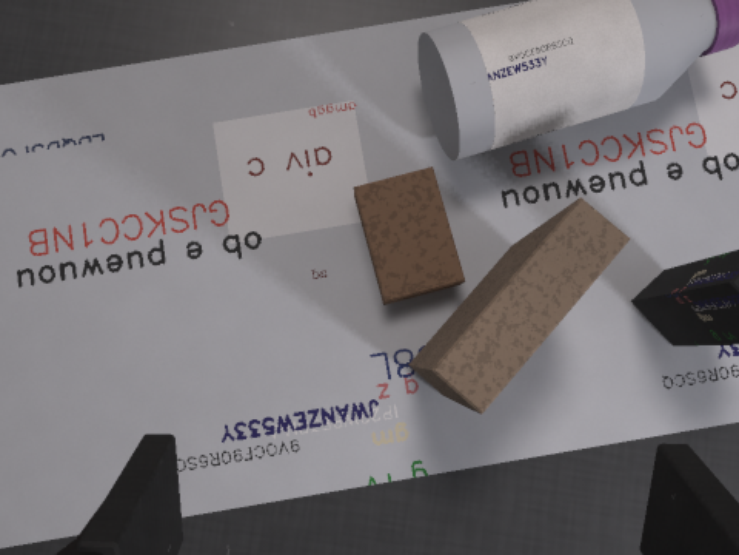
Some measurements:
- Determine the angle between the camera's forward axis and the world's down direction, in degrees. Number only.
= 7
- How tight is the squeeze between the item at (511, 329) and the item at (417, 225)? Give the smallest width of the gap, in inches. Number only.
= 0.2
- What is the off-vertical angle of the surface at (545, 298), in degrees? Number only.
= 90
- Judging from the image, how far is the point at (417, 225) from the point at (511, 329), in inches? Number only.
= 3.7
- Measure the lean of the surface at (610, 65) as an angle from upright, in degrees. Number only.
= 56
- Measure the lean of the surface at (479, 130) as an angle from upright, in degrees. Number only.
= 32
